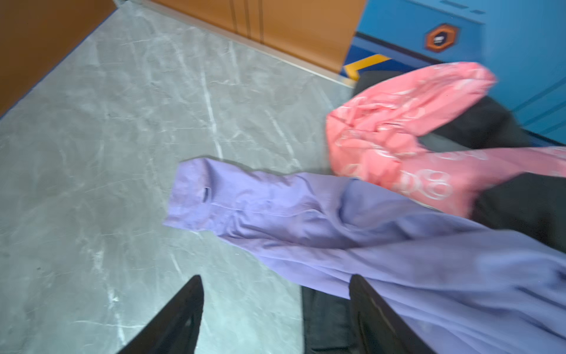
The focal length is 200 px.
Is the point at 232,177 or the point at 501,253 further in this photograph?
the point at 232,177

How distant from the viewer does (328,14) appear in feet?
1.238

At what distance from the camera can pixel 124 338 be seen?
0.278 metres

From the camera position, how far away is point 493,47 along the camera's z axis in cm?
31.2

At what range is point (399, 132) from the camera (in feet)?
1.044

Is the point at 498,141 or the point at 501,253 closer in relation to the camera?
the point at 501,253

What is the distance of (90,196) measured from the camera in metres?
0.342

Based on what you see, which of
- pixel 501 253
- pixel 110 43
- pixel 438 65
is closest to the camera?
pixel 501 253

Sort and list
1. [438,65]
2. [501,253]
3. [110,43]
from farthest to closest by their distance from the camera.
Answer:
1. [110,43]
2. [438,65]
3. [501,253]

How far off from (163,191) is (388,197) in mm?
351

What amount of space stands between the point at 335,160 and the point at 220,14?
0.441m

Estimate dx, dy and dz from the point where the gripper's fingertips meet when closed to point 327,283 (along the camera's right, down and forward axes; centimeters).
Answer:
(6.2, 7.6, 14.6)

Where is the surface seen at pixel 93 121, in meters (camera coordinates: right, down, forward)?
(-0.359, -0.092, 0.390)

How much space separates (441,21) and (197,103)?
1.457ft

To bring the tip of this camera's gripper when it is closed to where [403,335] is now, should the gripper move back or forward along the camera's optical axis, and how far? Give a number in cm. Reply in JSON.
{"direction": "back", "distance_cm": 3.4}

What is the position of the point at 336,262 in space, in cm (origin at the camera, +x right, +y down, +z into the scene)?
(7.1, 10.1, 23.5)

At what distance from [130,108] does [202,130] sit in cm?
15.8

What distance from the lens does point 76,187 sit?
346 mm

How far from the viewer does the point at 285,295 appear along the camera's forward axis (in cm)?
29.8

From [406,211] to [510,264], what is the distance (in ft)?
0.279

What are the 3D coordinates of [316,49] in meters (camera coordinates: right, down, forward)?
(0.090, -0.257, 0.446)

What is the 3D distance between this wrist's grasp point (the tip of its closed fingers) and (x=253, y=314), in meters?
0.245

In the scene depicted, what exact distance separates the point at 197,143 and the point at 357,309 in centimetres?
36.3

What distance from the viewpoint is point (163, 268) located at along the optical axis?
30.7 cm

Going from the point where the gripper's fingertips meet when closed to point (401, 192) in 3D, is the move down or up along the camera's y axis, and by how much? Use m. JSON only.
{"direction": "up", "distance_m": 0.025}

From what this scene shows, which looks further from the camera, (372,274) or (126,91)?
(126,91)

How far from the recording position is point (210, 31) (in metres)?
0.477
